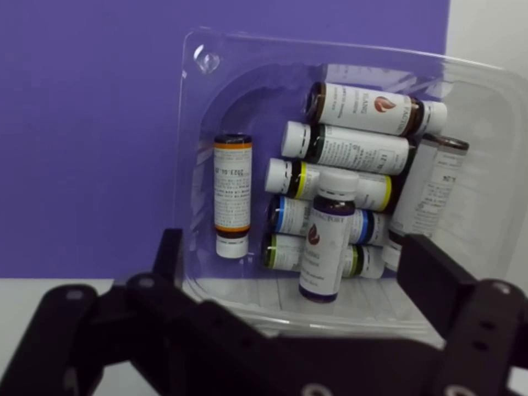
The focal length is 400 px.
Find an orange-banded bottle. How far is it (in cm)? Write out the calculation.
Location: (232, 190)
Edge pixels: (232, 135), (232, 258)
Size in pixels = 258 - 135 = 123 px
Actual size ~ 8.2 cm
Distance from the camera = focal length * actual size / size in pixels = 400 * 8.2 / 123 = 26.7 cm
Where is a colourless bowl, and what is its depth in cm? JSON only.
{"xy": [496, 187], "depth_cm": 27.7}
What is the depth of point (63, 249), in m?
0.297
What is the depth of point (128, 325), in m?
0.113
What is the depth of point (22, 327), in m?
0.317
